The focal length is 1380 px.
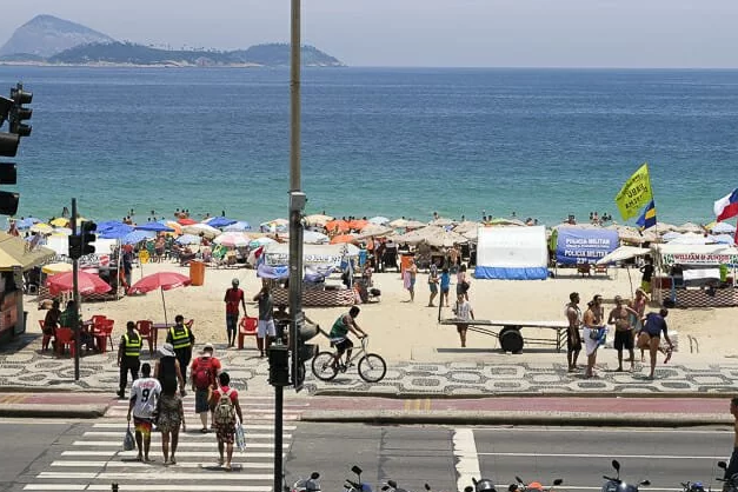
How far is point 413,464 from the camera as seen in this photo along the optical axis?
20.8m

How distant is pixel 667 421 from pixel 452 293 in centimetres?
1943

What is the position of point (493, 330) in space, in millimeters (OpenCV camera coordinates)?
(3206, 2161, 35391)

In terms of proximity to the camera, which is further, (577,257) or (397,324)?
(577,257)

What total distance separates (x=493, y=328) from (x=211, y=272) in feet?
56.2

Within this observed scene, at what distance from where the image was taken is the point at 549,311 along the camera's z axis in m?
39.2

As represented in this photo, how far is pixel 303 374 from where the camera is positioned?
55.7ft

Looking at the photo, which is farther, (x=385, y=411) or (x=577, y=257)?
(x=577, y=257)

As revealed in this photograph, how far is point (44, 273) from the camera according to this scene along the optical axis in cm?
3627

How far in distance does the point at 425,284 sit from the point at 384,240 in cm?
780

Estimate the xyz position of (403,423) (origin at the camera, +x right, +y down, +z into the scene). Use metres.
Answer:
(0.59, 3.07, 23.97)

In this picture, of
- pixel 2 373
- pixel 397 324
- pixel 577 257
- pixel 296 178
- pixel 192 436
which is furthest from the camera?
pixel 577 257

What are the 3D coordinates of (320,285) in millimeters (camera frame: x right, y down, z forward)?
(-1405, 1148, 40156)

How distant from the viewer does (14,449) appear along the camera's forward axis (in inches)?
862

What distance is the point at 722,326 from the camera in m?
36.3

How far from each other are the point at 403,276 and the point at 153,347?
12.8 meters

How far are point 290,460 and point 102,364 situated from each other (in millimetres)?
9507

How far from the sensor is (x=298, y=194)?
17.5 metres

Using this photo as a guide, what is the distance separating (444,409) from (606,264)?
82.0 ft

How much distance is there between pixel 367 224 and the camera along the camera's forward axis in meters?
59.5

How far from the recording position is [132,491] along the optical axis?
19133 millimetres

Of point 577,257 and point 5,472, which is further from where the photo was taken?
point 577,257

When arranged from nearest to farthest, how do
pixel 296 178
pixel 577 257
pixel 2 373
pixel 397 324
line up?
pixel 296 178, pixel 2 373, pixel 397 324, pixel 577 257
